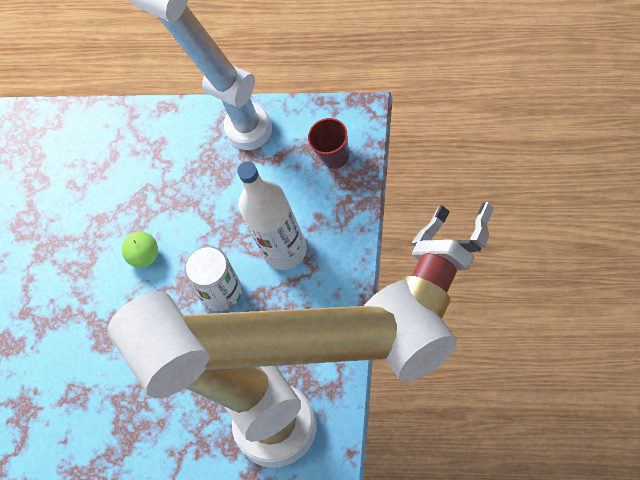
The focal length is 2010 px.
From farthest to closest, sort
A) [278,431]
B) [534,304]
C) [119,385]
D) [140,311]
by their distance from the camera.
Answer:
[534,304]
[119,385]
[278,431]
[140,311]

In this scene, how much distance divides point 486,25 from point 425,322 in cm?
158.5

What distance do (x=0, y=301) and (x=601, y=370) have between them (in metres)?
1.241

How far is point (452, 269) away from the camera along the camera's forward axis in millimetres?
2949

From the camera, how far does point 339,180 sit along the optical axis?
3405 millimetres

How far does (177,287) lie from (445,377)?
2.756ft

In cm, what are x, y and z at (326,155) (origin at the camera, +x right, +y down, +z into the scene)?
(1.1, -14.1, 335.0)

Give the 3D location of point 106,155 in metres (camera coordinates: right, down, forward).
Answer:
(-0.372, -0.147, 3.506)

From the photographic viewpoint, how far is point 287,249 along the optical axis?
329.1 cm

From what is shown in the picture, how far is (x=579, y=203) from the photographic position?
413.4cm

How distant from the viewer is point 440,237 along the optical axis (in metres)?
4.158

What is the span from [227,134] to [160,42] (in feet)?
3.552

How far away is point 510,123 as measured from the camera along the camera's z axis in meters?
4.238

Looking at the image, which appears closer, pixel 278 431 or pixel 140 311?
pixel 140 311

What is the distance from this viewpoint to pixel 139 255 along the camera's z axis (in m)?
3.358

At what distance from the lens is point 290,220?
324.0 centimetres

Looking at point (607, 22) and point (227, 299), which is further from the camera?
point (607, 22)
